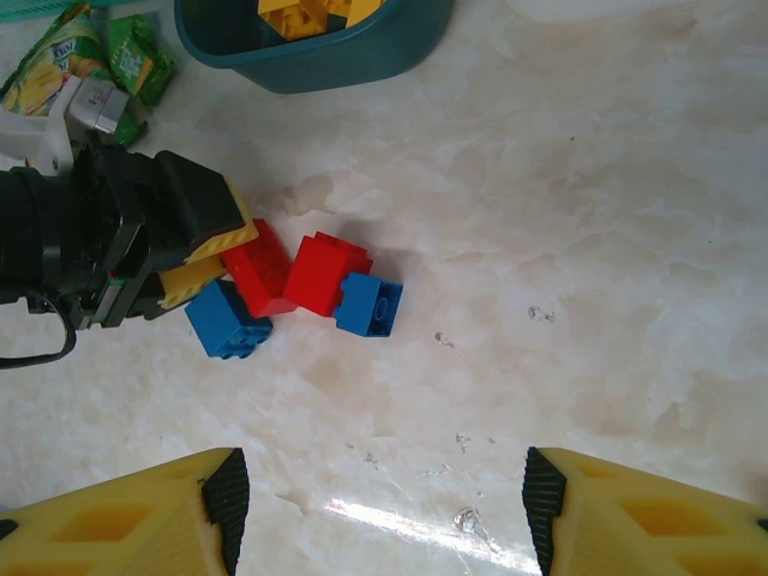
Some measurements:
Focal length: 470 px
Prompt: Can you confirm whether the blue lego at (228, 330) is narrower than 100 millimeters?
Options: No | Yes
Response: Yes

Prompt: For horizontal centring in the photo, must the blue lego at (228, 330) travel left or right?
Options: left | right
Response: right

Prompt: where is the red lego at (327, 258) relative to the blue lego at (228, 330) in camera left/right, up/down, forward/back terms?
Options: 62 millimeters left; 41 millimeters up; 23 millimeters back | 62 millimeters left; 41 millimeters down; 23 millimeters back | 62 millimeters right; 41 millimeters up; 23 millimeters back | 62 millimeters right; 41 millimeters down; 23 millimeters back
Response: 62 millimeters right; 41 millimeters up; 23 millimeters back

